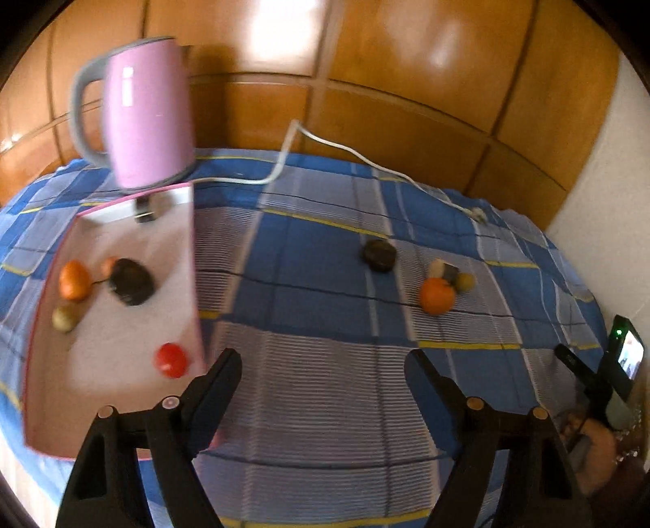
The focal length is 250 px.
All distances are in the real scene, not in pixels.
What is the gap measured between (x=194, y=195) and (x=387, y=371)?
1.051 feet

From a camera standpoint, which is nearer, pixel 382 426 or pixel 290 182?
pixel 382 426

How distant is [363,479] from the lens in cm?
12.8

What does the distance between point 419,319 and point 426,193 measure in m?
0.27

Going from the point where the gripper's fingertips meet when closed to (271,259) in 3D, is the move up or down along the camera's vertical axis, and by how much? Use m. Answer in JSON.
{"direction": "up", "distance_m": 0.059}

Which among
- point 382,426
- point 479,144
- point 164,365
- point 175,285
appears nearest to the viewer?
point 164,365

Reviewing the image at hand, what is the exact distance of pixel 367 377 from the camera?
188 millimetres

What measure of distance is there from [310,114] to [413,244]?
12.26 inches

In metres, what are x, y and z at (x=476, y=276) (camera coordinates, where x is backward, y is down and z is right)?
(-0.309, -0.009, 0.219)

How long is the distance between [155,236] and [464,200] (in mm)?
584

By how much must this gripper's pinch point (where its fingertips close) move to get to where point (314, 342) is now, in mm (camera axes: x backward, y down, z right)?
(-70, 14, -7)

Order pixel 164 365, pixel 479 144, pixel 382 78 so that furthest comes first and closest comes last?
pixel 479 144
pixel 382 78
pixel 164 365

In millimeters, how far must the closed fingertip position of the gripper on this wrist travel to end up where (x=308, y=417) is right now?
65

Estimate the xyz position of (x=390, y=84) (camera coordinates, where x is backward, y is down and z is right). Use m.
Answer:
(-0.337, -0.363, 0.123)

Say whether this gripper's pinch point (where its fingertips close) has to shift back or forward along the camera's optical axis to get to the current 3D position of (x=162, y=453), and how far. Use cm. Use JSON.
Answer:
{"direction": "back", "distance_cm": 8.5}

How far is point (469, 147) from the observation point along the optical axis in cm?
41.5

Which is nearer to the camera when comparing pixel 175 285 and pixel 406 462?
pixel 406 462

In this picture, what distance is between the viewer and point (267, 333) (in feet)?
0.65

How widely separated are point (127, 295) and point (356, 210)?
301 mm

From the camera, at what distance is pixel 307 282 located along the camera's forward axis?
241 mm

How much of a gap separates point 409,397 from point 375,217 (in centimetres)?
24.7

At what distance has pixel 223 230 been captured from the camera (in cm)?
25.8

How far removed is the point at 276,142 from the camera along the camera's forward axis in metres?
0.43

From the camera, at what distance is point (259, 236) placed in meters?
0.27

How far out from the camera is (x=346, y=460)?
0.448 feet

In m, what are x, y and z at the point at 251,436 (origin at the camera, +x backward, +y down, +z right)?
(-0.139, 0.102, -0.048)
